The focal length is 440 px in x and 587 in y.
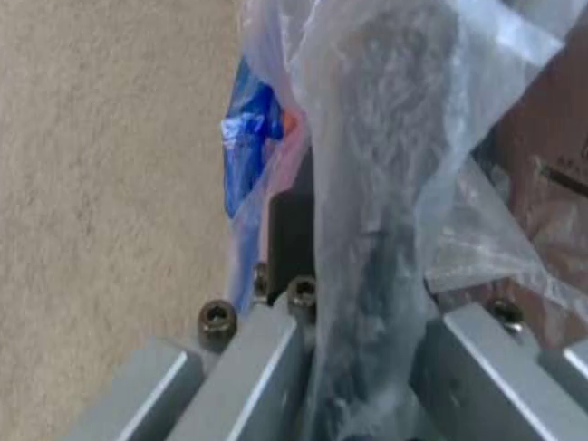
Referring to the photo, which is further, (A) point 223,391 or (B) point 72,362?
(B) point 72,362

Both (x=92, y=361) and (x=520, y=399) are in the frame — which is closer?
(x=520, y=399)

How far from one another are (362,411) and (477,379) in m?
0.023

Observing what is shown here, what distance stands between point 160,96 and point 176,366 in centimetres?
38.4

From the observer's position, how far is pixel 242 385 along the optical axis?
0.078 meters

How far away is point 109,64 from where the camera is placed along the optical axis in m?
0.426

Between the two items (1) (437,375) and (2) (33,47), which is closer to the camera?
(1) (437,375)

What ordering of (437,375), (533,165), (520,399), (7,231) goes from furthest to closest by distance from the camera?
(7,231), (533,165), (437,375), (520,399)

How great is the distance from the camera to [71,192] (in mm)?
421

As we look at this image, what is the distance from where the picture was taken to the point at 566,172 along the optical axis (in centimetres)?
18.0

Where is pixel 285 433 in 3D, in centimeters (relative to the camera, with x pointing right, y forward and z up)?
(-0.2, 9.3, -3.2)

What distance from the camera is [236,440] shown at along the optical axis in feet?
0.227

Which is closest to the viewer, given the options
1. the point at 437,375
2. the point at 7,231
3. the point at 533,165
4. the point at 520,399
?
the point at 520,399

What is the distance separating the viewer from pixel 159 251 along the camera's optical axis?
428 mm

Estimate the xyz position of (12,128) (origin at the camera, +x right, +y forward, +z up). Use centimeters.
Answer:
(-27.2, 41.6, 6.7)

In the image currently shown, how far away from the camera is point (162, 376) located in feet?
0.258

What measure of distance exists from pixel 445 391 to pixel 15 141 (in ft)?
1.473

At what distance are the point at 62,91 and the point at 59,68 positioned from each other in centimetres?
1.7

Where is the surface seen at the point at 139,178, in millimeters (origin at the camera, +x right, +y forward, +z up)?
(-151, 427, 31)

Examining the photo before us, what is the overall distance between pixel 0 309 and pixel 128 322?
11.9cm

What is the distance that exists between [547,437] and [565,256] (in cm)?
13.1

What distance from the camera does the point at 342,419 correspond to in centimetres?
9.3

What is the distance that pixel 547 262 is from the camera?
0.591 ft
